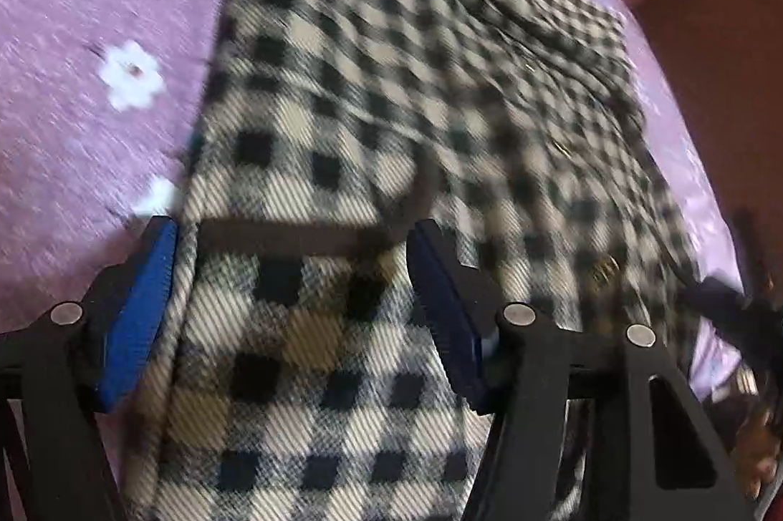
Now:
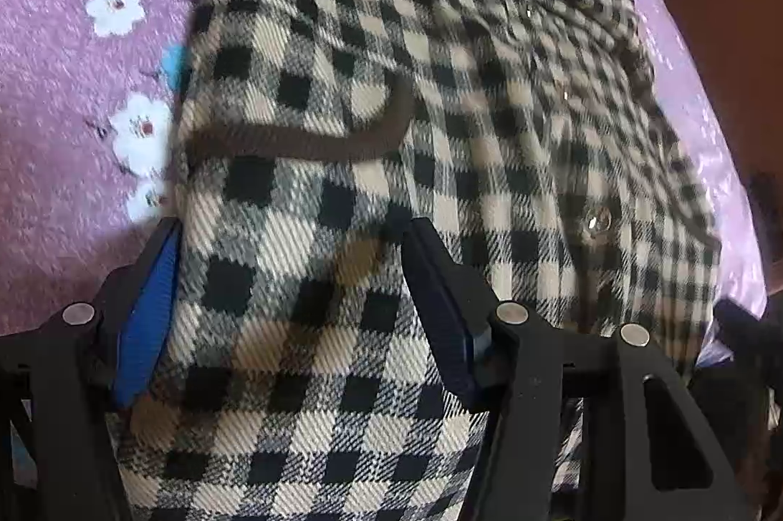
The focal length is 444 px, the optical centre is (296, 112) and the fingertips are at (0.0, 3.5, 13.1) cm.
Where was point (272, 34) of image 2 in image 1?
[300, 110]
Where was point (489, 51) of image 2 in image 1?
[503, 116]
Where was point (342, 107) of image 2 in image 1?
[370, 185]
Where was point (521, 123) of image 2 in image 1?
[536, 190]
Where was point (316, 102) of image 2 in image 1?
[346, 181]
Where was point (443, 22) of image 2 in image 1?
[458, 86]
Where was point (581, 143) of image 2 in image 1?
[588, 199]
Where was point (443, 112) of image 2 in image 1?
[462, 181]
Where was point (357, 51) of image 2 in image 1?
[381, 121]
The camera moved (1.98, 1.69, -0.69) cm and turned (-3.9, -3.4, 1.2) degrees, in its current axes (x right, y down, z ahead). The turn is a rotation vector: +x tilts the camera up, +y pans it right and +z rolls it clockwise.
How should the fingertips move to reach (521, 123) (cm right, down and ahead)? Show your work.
Same point in image 1: (536, 190)
Lens distortion: too large to triangulate
Depth by eye ≈ 18.2 cm
Right of the camera ≈ 10.1 cm
Down from the camera ≈ 0.5 cm
From the fingertips = (right, down, depth) - fingertips = (10.1, 0.5, 18.2) - (0.0, 3.5, 13.1) = (10.1, -3.0, 5.1) cm
Between the fingers? no
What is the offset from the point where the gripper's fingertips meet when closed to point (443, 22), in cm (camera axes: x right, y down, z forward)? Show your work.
Same point in image 1: (458, 86)
Lens distortion: small
Without the rotation = (458, 86) rotated by (3.9, 3.4, -1.2) degrees = (489, 51)
Shift in x = 489 - 443 = 46 px
Pixels from centre = 489 - 296 = 193 px
Depth = (focal length * move right - pixels from centre * move ahead) / shift = (444 * 1.98 - 193 * (-0.69)) / 46 = (879.12 - (-133.17)) / 46 = 1012.29 / 46 = 22.0 cm
Right of the camera ≈ 7.7 cm
Down from the camera ≈ -4.7 cm
From the fingertips = (right, down, depth) - fingertips = (7.7, -4.7, 22.0) - (0.0, 3.5, 13.1) = (7.7, -8.2, 8.9) cm
Between the fingers? no
